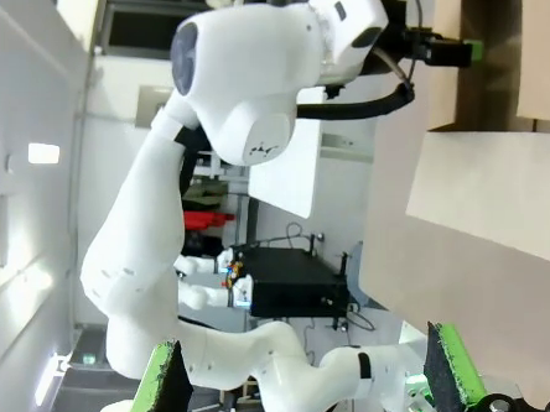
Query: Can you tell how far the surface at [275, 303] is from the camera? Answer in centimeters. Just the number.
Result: 268.6
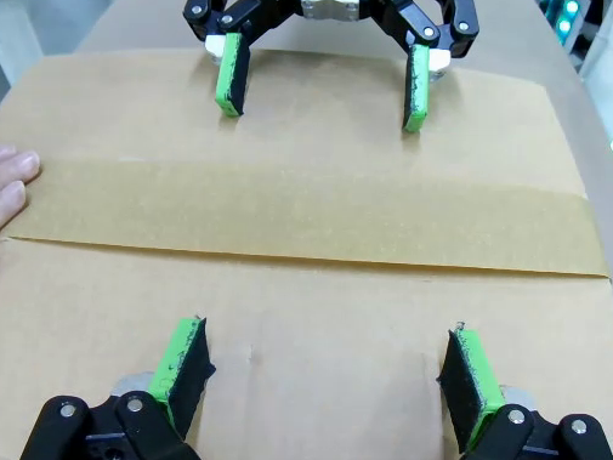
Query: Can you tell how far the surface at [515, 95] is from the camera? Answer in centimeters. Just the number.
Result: 23.5
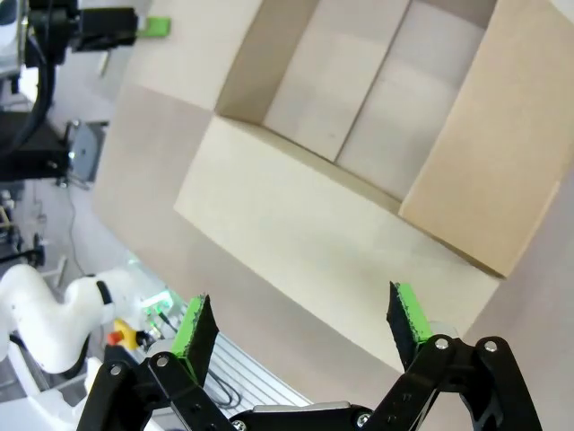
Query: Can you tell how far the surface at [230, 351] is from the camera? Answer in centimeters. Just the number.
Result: 79.5
